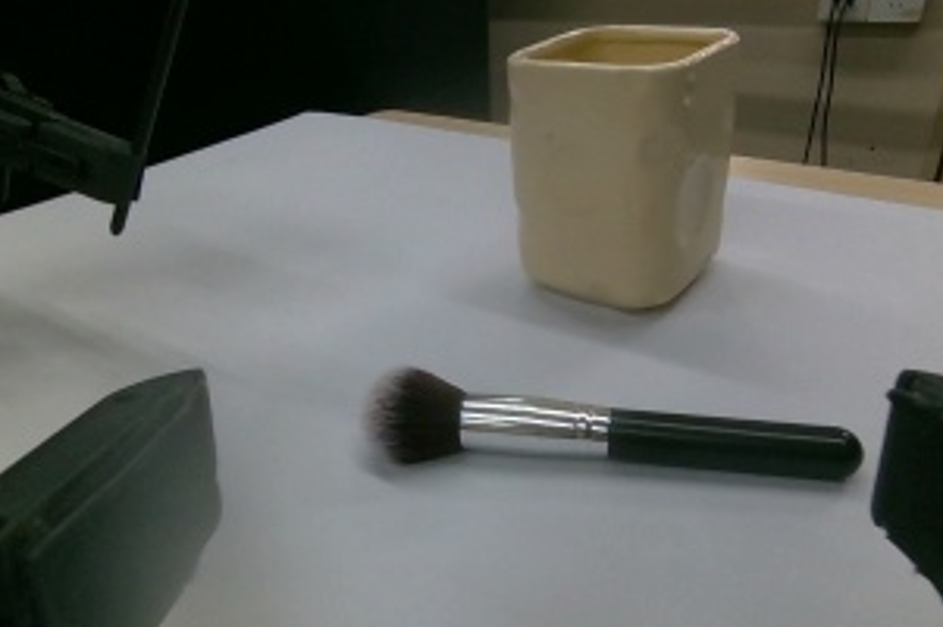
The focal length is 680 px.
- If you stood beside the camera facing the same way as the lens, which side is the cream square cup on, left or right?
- Right.
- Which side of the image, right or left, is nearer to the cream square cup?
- Right.
